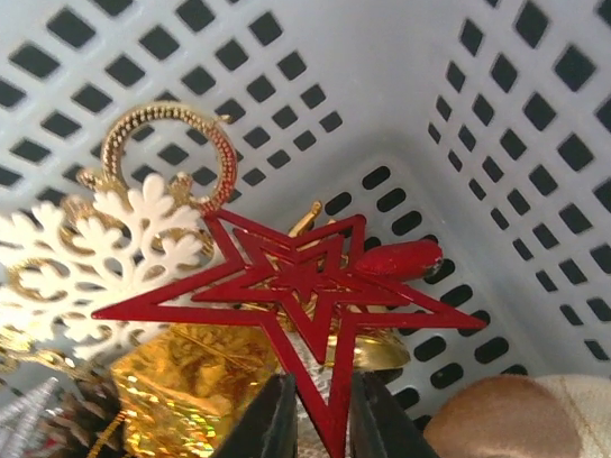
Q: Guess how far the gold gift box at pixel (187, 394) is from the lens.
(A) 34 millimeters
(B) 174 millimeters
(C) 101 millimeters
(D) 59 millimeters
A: C
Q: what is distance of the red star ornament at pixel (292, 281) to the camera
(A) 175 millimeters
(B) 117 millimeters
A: B
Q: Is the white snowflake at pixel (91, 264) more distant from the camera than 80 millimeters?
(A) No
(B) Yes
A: B
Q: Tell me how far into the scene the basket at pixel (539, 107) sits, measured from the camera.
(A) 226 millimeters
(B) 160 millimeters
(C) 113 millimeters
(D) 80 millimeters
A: D
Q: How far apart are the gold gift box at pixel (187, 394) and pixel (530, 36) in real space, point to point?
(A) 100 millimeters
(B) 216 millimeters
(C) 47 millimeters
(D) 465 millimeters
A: A
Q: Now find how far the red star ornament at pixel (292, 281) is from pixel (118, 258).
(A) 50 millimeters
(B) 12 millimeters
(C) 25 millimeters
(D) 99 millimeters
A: A
